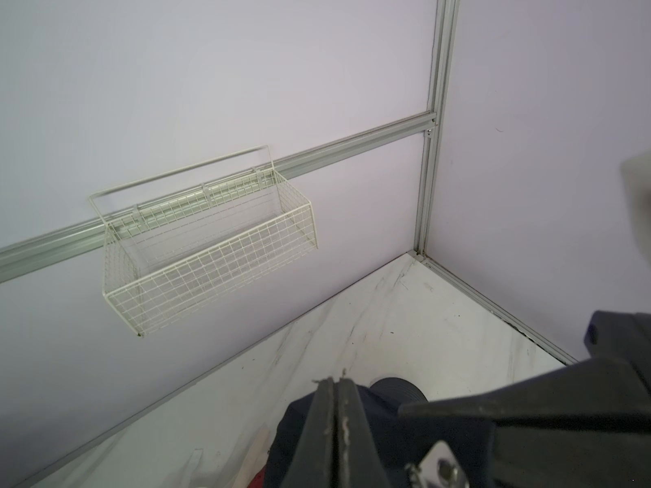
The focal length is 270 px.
> The point at column 40, row 186 or the point at column 123, row 256, which one's closer? Tell me briefly.
The point at column 40, row 186, it seems.
> How far away does the point at column 405, row 20 sit from the point where this was shot? Report lengths in cm. Tell me briefly.
52.3 cm, roughly.
> how about the point at column 160, row 206, is it farther than 90 cm from the camera
Yes or no?
no
> Does the point at column 331, row 467 sit beyond the 3 cm mark from the camera? Yes or no?
yes
> What's the range from the camera to the point at column 474, row 80? Report lengths in cm. Tell me briefly.
Approximately 57.1 cm.
